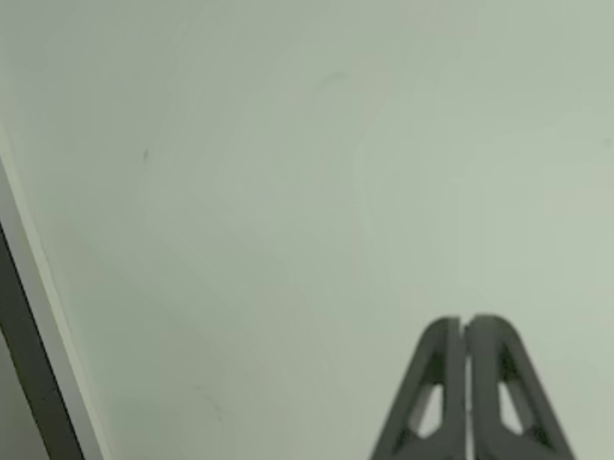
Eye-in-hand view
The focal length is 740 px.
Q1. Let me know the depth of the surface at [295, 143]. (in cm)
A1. 68.4 cm.

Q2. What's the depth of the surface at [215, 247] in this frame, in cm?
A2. 75.3 cm.

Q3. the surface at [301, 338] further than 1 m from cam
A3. No.

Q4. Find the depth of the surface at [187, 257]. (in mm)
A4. 767 mm.

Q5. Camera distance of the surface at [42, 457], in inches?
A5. 36.4 in.

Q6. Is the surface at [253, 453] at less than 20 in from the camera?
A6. No.

